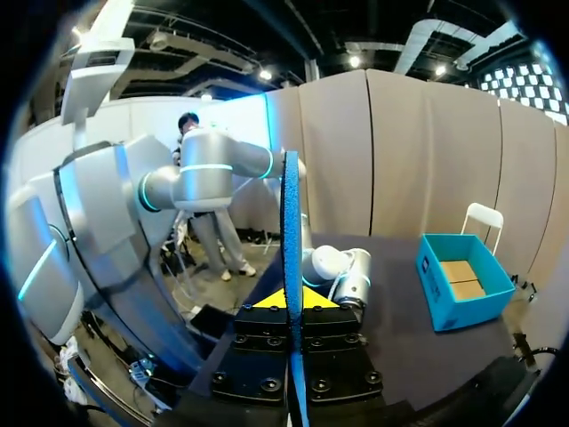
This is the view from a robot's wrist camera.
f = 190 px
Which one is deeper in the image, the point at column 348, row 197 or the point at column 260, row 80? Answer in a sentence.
Between the point at column 260, row 80 and the point at column 348, row 197, the greater distance from the camera belongs to the point at column 260, row 80.
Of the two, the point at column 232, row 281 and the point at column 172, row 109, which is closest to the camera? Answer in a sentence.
Depth-wise, of the point at column 232, row 281 and the point at column 172, row 109, the nearer is the point at column 232, row 281.
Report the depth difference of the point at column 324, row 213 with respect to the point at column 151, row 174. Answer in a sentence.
Seen from the camera, the point at column 324, row 213 lies further off than the point at column 151, row 174 by about 5.3 ft.
